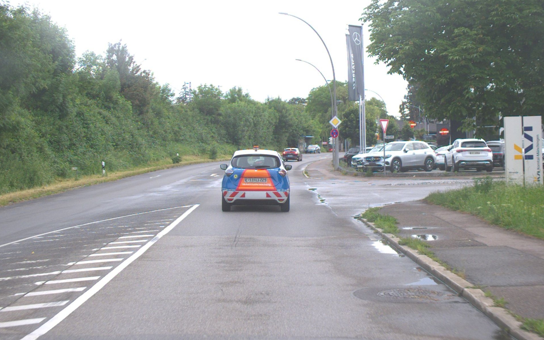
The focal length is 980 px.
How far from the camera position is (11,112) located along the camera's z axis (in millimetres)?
41892

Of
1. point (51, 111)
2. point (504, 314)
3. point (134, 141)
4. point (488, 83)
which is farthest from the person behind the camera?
point (134, 141)

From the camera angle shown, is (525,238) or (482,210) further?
(482,210)

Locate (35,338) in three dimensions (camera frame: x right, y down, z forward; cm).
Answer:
(-189, 134, 782)

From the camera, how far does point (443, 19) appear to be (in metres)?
26.5

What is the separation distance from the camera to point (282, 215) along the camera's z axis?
895 inches

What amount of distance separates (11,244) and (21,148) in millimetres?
31041

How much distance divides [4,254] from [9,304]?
212 inches

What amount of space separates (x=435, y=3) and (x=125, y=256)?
1528 cm

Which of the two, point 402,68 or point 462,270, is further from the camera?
point 402,68

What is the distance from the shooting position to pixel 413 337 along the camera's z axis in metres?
8.11

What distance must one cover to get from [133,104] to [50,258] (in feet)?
210

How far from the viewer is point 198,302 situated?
9.89 metres

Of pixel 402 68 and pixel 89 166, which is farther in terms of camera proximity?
pixel 89 166

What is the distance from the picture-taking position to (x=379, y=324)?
875 cm

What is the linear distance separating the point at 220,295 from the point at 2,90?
34311 mm

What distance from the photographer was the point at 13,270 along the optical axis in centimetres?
1255

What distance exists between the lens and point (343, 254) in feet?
46.5

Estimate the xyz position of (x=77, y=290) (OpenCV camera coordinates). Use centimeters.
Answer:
(-211, 129, 1061)

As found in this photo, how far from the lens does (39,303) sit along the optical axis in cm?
981

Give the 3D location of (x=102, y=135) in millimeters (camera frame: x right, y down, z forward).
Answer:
(-11185, -2282, 64566)

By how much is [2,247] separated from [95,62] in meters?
53.1

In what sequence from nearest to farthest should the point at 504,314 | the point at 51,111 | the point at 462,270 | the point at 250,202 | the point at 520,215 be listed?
the point at 504,314 < the point at 462,270 < the point at 520,215 < the point at 250,202 < the point at 51,111
